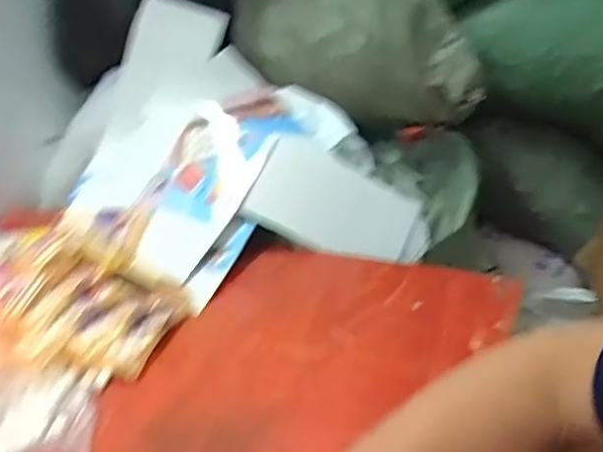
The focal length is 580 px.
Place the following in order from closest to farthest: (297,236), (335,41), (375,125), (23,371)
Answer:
(23,371), (297,236), (335,41), (375,125)

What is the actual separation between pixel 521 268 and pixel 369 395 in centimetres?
90.2

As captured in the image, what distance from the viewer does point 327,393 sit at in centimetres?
57.5

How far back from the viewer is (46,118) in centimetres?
106.8

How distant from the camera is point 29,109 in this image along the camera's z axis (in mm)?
1041

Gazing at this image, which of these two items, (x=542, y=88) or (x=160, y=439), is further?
(x=542, y=88)

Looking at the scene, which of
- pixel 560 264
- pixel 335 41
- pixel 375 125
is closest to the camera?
pixel 335 41

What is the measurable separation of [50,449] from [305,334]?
0.892ft

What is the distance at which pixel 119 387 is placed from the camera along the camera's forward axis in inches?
23.24

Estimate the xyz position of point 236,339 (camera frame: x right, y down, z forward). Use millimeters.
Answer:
(-74, 129, 661)

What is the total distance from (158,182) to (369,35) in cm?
40.8

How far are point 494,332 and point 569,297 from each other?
0.566m

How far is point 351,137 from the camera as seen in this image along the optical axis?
0.912 m

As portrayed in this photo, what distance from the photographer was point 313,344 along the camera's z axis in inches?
25.19

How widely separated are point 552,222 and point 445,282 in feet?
2.268

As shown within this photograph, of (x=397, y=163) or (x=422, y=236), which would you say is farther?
(x=397, y=163)

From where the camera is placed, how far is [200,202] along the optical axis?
0.864 metres

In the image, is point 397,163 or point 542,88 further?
point 542,88

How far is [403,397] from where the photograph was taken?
559mm

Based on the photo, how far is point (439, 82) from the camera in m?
0.984

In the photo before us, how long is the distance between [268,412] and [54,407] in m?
0.201

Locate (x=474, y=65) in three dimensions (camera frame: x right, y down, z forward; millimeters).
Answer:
(293, -271, 966)

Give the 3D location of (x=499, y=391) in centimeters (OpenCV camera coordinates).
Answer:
(9.6, 8.0, 27.7)
